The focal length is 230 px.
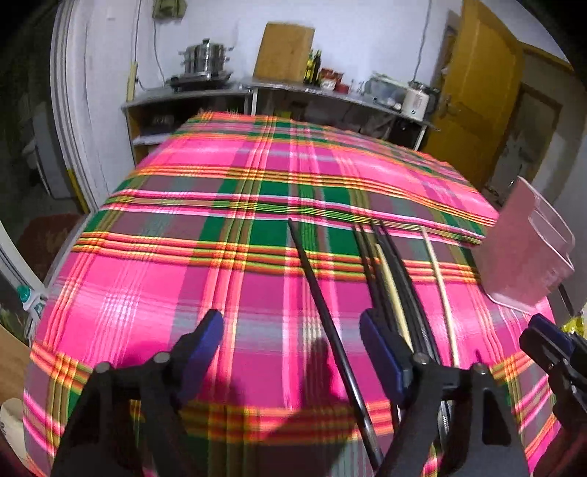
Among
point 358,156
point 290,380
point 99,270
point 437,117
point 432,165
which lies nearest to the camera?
point 290,380

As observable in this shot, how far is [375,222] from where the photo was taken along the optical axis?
25.2 centimetres

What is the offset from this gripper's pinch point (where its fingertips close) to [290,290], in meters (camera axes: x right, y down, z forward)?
(0.000, -0.005, 0.047)

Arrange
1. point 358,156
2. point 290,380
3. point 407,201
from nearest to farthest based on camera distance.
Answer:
point 290,380 < point 407,201 < point 358,156

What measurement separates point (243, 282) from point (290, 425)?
0.367 ft

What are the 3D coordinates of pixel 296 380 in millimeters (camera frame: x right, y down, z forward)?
(4, 83, 130)

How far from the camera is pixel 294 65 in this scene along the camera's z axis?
3.466 feet

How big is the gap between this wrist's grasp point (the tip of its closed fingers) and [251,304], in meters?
0.044

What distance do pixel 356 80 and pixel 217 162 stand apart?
1.469 m

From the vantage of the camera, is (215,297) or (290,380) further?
(215,297)

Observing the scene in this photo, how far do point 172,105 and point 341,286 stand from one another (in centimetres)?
136.8

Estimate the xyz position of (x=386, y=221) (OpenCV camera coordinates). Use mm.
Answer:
(118, -38, 257)

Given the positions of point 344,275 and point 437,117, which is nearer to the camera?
point 344,275

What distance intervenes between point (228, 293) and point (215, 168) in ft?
0.641

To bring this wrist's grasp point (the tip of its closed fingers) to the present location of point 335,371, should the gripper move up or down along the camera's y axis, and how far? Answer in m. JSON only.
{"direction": "down", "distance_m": 0.047}

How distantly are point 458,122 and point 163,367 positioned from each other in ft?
5.957

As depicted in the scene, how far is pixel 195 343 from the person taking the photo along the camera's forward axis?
7.9 centimetres

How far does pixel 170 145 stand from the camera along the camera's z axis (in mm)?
329

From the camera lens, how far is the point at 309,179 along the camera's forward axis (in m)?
0.290

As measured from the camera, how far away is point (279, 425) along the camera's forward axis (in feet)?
0.356

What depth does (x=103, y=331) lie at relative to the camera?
0.396 ft

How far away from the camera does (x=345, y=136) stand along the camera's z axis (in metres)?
0.459

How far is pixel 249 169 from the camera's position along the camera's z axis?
0.290 m

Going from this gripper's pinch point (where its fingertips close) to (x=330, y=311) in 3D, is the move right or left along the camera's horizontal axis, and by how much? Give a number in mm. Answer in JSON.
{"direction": "right", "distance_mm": 31}

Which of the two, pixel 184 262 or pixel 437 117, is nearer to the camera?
pixel 184 262

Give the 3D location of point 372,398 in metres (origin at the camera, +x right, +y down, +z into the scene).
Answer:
(0.057, 0.101, 0.125)

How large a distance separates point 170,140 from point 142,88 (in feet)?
3.670
